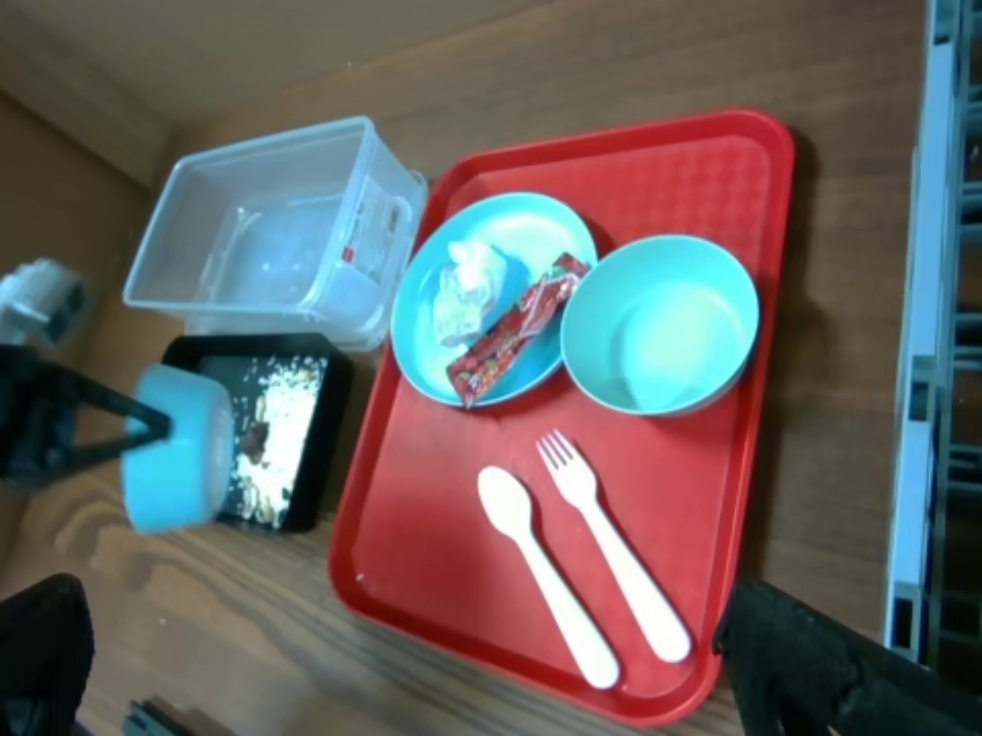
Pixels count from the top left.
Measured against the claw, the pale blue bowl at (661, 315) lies right.
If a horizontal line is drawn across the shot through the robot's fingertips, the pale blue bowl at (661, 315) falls above it.
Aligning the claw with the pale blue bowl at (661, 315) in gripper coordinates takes 6.8 in to the right and 3.4 in down.
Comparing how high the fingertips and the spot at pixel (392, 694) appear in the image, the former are higher.
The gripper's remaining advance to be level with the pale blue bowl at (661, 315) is 14.0 in.
